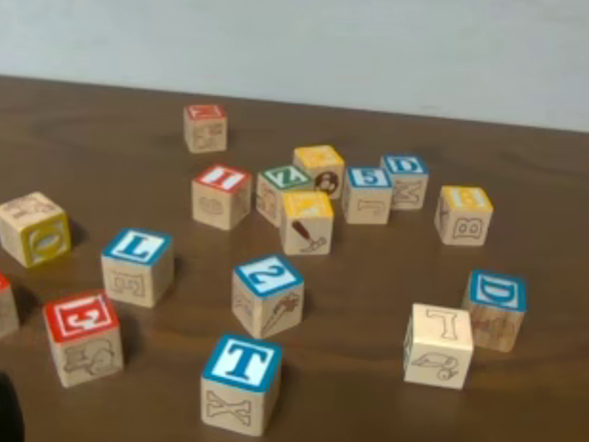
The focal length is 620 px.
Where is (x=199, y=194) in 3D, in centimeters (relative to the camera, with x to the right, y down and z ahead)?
(-6.3, -1.8, 42.1)

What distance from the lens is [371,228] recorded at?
0.442m

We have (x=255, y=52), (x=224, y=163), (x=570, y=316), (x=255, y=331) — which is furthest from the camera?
(x=255, y=52)

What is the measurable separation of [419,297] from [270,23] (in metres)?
0.322

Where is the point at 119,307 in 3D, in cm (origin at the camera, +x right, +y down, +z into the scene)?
(-9.8, 4.8, 35.7)

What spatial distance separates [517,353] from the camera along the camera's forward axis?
13.69 inches

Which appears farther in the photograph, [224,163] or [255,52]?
[255,52]

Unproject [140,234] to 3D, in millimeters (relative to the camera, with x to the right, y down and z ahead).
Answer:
(-88, 7, 364)

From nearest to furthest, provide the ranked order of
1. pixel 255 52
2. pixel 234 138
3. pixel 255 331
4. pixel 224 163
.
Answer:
pixel 255 331, pixel 224 163, pixel 234 138, pixel 255 52

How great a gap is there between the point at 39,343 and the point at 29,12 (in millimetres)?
384

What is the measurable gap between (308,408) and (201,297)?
0.099 meters

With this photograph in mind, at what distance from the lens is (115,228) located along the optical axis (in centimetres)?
41.9

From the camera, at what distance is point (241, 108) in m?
0.604

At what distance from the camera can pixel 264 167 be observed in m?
0.507

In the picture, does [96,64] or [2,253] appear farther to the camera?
[96,64]

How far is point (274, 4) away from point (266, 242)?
0.864ft

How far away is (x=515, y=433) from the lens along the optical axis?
0.302 meters

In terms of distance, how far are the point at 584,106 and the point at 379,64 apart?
0.700ft

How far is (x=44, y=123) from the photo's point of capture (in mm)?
542

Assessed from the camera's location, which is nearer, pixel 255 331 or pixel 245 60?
pixel 255 331

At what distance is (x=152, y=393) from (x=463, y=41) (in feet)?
1.437

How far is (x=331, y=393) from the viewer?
315 millimetres

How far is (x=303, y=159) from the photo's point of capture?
0.453 metres
